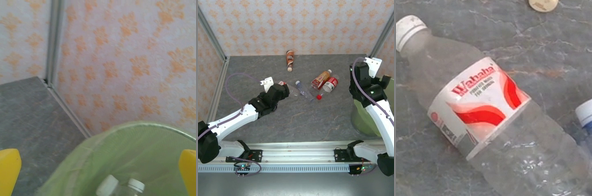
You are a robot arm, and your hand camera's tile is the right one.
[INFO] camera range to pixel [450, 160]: 0.285 m
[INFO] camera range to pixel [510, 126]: 0.247 m
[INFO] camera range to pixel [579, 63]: 0.379 m
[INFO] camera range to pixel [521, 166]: 0.242 m
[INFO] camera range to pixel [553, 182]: 0.242 m
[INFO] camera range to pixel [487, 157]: 0.248 m
